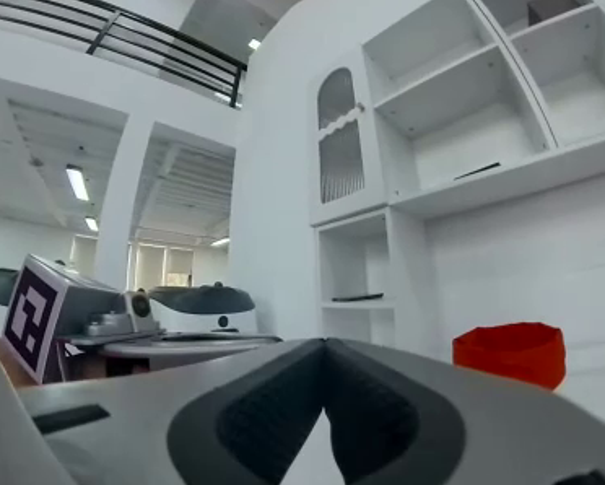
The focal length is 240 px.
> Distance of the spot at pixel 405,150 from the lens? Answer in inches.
27.6
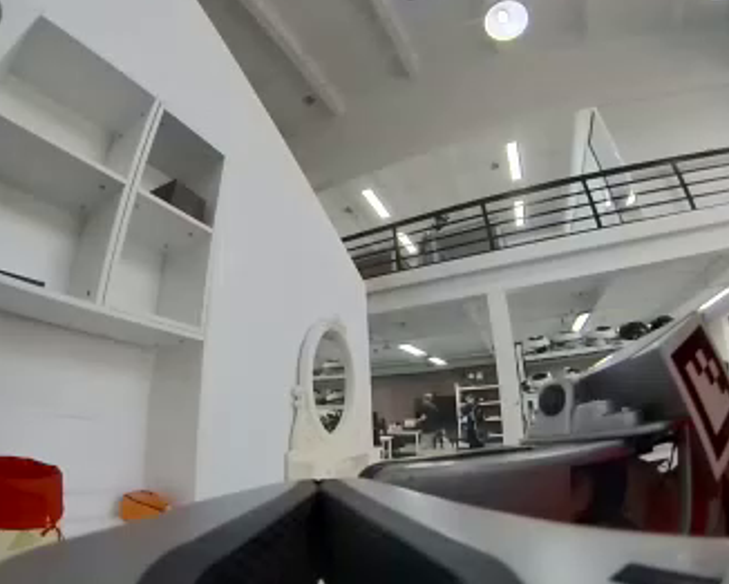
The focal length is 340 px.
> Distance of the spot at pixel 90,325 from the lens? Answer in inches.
25.0
